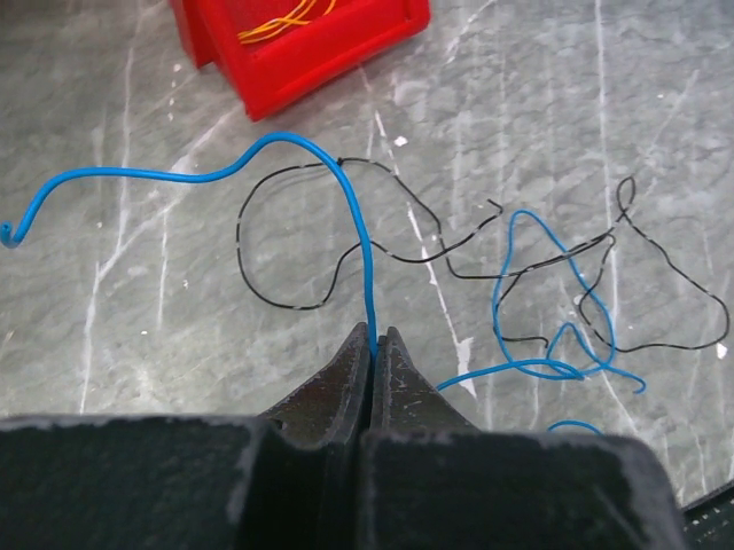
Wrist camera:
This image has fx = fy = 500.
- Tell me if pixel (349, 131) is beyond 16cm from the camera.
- Yep.
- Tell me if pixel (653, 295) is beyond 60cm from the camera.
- Nope.
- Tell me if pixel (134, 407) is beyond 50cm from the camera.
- Nope.
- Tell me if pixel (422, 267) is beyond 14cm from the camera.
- Yep.
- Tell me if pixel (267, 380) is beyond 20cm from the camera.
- Yep.
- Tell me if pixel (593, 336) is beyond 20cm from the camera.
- Yep.
